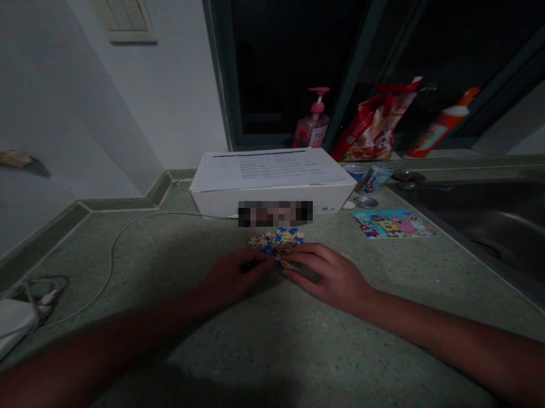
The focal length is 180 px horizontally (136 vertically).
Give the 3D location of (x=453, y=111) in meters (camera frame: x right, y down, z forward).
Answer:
(0.492, -0.336, 0.536)

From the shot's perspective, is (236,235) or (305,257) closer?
(305,257)

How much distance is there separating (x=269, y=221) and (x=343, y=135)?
45.4 centimetres

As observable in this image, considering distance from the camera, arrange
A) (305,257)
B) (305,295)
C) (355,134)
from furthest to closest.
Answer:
(355,134)
(305,295)
(305,257)

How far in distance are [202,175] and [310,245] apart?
293mm

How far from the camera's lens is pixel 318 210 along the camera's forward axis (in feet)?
1.462

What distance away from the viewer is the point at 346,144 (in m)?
0.579

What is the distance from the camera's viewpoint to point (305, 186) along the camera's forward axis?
0.374 metres

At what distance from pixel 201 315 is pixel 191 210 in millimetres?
309

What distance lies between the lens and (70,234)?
37.5 cm

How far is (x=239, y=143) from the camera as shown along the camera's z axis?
0.622m

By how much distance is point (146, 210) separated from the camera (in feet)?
1.452

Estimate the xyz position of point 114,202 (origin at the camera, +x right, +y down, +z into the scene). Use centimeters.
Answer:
(-41.2, -0.6, 41.5)

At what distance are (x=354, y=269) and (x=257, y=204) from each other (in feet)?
0.768

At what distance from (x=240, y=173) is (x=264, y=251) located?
232mm

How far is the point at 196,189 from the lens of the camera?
340 millimetres

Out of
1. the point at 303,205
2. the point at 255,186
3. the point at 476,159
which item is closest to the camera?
the point at 255,186

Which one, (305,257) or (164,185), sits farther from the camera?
(164,185)

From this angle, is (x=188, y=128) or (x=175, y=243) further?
(x=188, y=128)

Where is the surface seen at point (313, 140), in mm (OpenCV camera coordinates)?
(120, -251, 540)

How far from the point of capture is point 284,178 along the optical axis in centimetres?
38.5

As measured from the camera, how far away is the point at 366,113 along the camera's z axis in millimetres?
528

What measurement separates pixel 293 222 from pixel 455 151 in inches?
29.94
